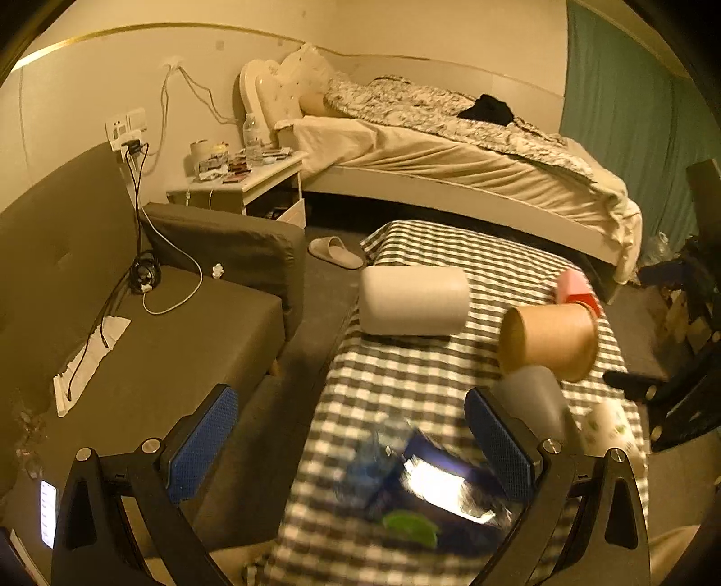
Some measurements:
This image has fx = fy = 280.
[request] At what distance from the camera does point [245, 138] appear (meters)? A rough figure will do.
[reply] Approx. 0.81m.
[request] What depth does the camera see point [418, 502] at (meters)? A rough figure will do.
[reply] Approx. 0.12m.
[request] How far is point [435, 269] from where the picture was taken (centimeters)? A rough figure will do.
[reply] Approx. 26cm.
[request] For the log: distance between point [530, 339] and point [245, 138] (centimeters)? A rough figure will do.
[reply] Approx. 102cm.
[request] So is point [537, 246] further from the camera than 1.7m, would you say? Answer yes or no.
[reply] No.
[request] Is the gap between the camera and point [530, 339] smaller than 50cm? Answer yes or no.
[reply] Yes.
